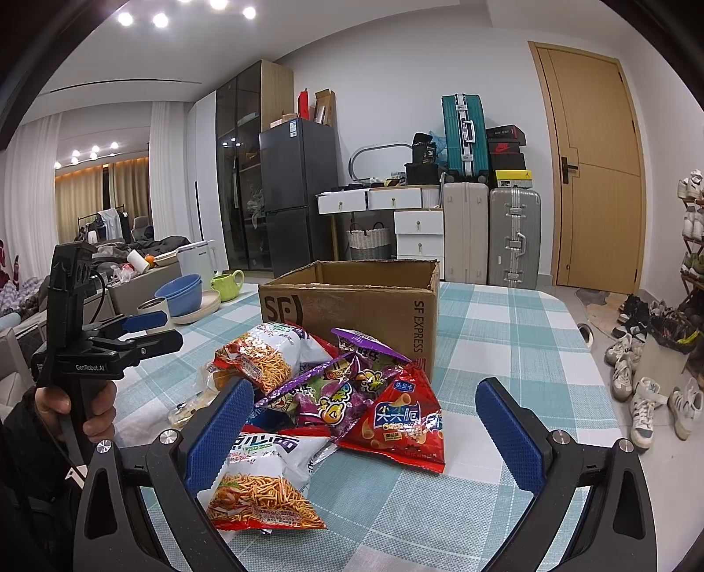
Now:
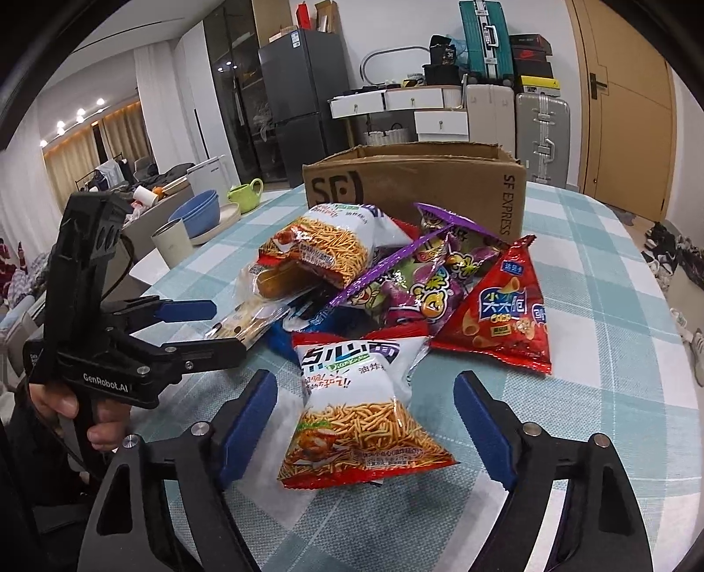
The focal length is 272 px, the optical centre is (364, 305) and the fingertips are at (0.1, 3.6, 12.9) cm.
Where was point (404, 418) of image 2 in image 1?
[287, 490]
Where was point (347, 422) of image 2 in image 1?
[249, 486]
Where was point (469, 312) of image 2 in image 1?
[367, 420]
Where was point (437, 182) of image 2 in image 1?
[360, 308]
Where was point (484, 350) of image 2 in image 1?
[379, 451]
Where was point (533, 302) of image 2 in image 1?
[428, 412]
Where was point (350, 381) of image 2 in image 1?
[254, 460]
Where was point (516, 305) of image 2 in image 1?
[410, 415]
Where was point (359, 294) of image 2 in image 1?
[276, 400]
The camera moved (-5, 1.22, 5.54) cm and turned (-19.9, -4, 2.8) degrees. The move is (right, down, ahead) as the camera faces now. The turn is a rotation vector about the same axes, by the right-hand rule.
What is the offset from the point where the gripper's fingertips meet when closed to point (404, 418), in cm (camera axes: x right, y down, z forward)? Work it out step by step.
Match in image 1: (287, 490)
Lens distortion: too large to triangulate
Estimated depth ≈ 11.1 cm
Right of the camera ≈ 1.7 cm
Down from the camera ≈ 4.9 cm
Offset = (right, down, depth) − fingertips = (1.7, 4.9, 11.1) − (0.1, 3.6, 12.9) = (1.6, 1.3, -1.8) cm
Between the fingers? yes
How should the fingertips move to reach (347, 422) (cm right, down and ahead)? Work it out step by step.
Match in image 1: (249, 486)
Lens distortion: too large to triangulate
Estimated depth ≈ 11.0 cm
Right of the camera ≈ -0.7 cm
Down from the camera ≈ 5.0 cm
Offset = (right, down, depth) − fingertips = (-0.7, 5.0, 11.0) − (0.1, 3.6, 12.9) = (-0.8, 1.4, -1.9) cm
Between the fingers? yes
